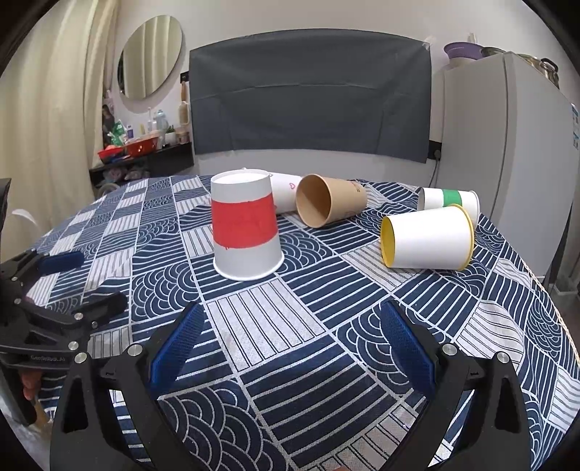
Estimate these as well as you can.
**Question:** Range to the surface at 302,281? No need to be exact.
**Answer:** 206 millimeters

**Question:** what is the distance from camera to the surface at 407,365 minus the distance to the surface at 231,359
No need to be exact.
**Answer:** -58 millimeters

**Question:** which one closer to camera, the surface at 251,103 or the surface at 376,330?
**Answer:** The surface at 376,330

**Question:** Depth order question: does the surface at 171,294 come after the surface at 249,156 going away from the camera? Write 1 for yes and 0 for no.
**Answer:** 0

